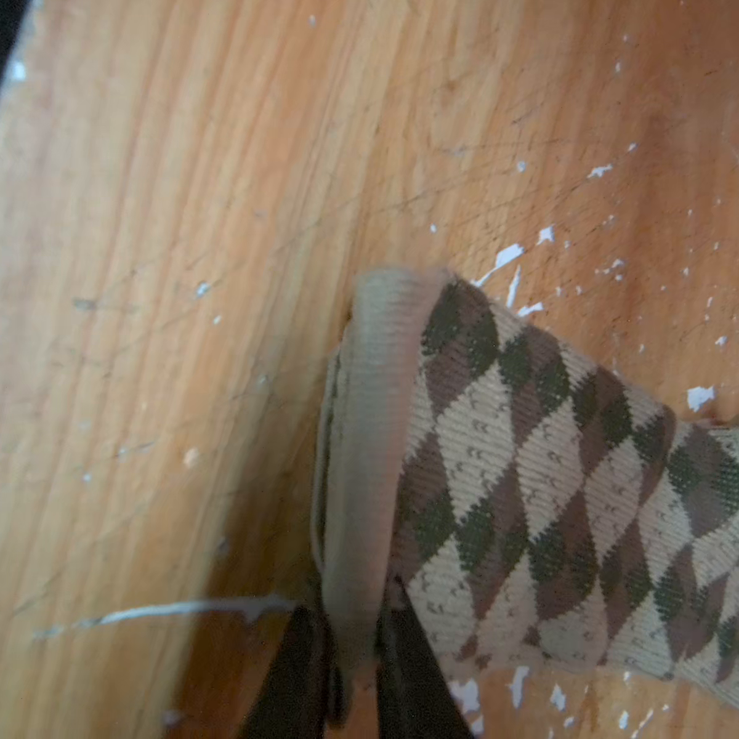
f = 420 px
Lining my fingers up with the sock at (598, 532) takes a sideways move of 3 inches right.
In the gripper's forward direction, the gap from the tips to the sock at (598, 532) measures 1 inch.
